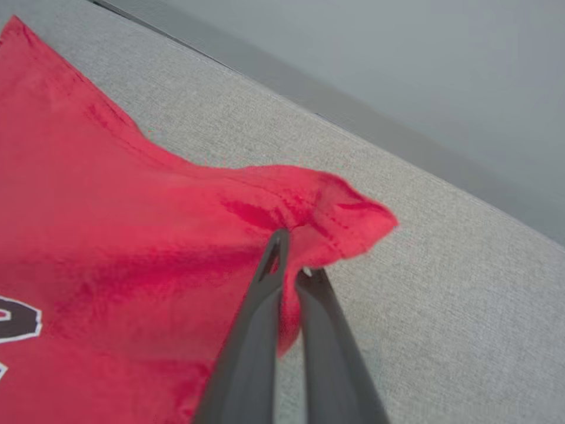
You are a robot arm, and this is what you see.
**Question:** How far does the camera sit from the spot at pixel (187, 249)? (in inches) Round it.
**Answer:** About 7 inches

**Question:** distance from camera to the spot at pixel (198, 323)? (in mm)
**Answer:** About 160 millimeters

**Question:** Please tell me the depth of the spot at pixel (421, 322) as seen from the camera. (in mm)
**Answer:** About 198 millimeters

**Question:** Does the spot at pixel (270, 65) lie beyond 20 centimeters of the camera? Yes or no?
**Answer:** Yes

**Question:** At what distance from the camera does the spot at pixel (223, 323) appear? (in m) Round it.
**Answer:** About 0.16 meters

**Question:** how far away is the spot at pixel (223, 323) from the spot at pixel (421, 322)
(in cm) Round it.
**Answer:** About 13 centimeters

